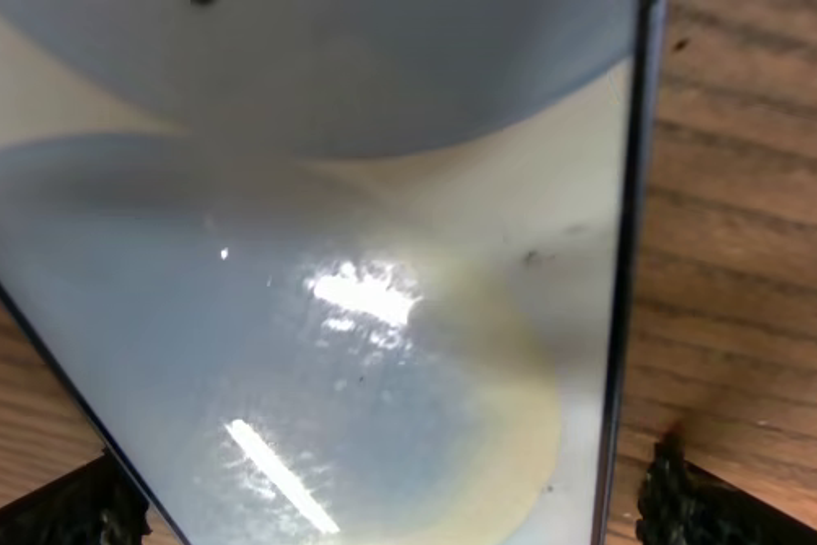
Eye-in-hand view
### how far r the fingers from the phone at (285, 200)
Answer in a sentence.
The phone at (285, 200) sits 5.6cm from the gripper's fingertips.

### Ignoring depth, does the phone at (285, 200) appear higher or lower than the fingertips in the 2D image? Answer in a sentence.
The phone at (285, 200) is higher in the 2D image.

